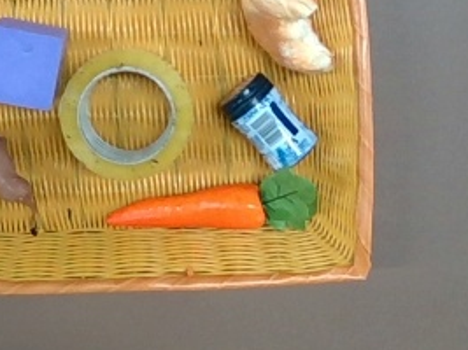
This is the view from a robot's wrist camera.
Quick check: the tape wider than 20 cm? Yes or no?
No
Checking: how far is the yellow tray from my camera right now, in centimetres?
Around 59.0 cm
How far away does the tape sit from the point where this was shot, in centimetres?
Around 59.1 cm
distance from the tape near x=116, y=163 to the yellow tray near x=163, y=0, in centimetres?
Around 14.8 cm
